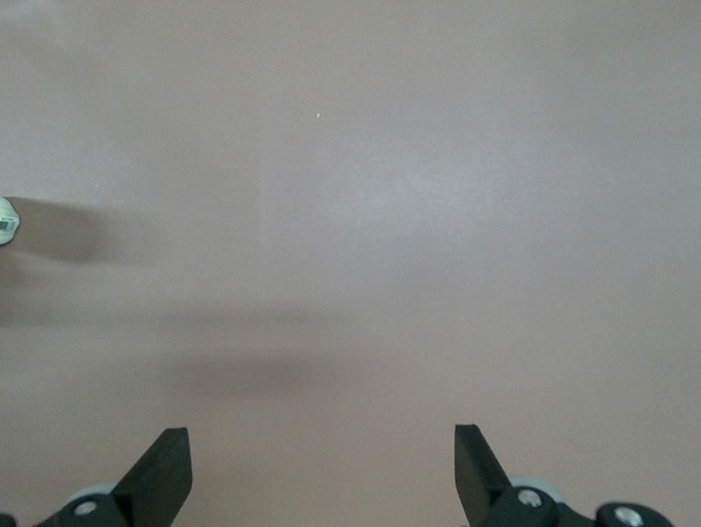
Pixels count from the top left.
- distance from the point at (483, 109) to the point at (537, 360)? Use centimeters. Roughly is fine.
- 37 cm
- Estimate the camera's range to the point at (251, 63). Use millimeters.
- 632 mm
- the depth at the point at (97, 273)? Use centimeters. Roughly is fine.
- 64 cm
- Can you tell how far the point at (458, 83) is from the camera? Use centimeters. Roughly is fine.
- 64 cm
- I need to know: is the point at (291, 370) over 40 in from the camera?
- no
